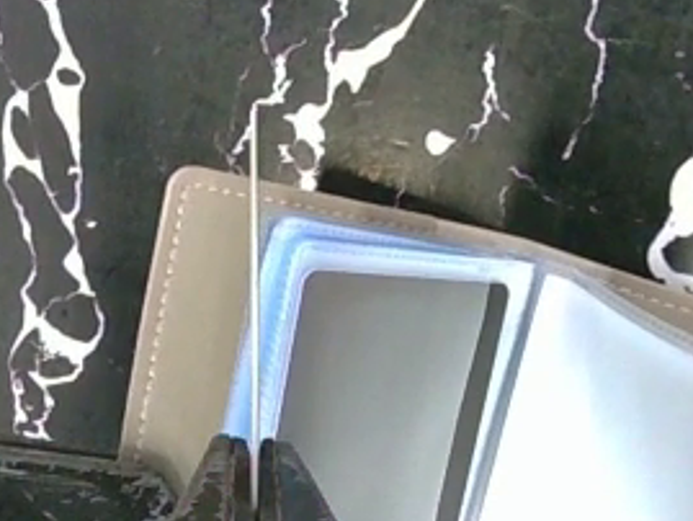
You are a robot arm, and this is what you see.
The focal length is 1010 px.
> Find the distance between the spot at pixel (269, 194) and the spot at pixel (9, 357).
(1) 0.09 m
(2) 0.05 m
(1)
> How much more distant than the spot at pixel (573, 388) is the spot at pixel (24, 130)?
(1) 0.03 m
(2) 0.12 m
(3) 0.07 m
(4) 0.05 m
(4)
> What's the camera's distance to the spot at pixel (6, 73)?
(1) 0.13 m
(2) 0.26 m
(2)
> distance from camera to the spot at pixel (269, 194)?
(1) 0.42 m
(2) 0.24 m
(2)
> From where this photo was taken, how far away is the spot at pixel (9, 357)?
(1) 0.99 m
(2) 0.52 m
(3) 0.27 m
(3)
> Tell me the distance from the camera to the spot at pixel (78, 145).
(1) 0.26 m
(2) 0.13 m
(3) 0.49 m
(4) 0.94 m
(1)
